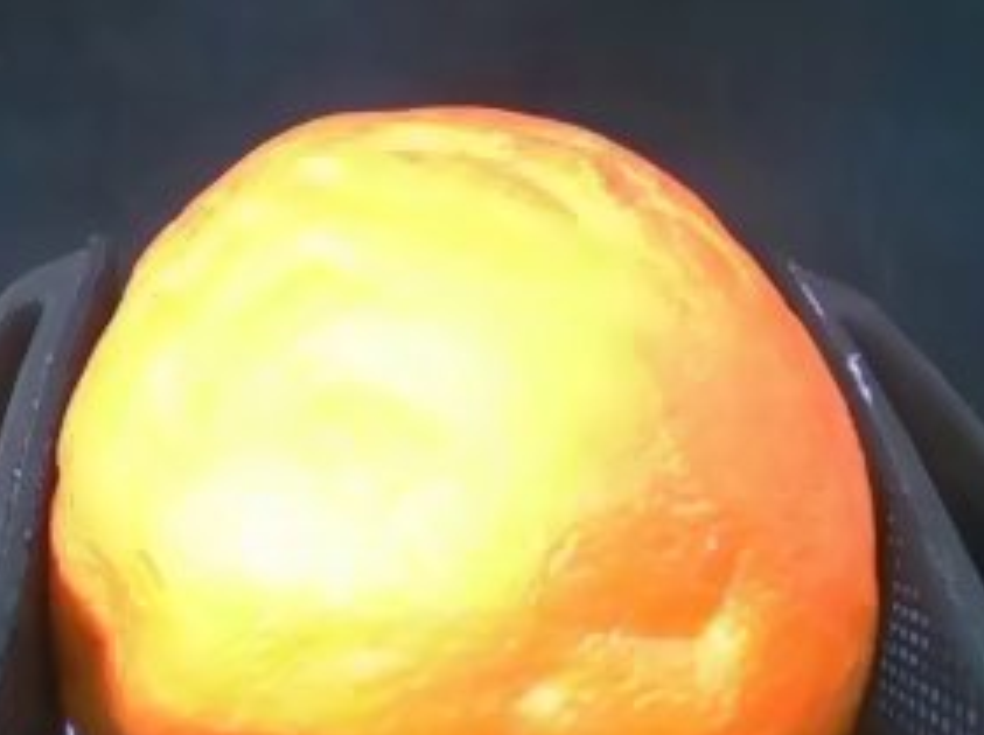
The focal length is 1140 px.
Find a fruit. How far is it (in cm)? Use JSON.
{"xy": [467, 519], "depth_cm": 7.3}
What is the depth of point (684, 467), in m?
0.077
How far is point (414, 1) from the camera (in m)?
0.195
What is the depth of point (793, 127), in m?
0.198
